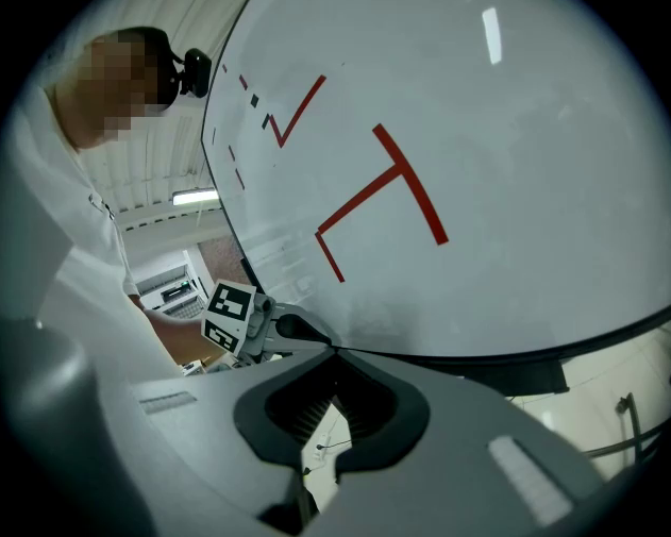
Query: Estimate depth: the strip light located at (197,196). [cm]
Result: The camera is 145 centimetres from the strip light located at (197,196).
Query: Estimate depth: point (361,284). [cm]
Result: The camera is 21 centimetres from point (361,284).
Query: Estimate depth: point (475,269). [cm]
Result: The camera is 11 centimetres from point (475,269).
